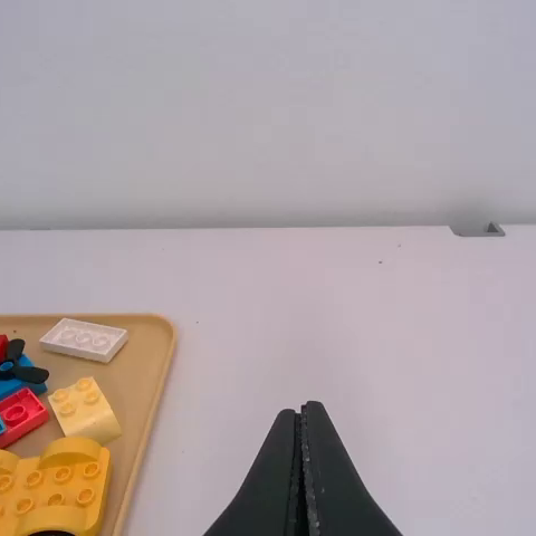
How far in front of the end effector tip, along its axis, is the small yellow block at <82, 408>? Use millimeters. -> 158 millimeters
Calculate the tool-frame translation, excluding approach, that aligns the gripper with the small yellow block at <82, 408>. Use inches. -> 5.9 inches to the left, 5.7 inches down
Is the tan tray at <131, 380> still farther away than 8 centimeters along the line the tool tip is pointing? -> yes
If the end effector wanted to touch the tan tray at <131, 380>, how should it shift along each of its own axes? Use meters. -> 0.134 meters to the left, 0.156 meters down, 0.202 meters forward
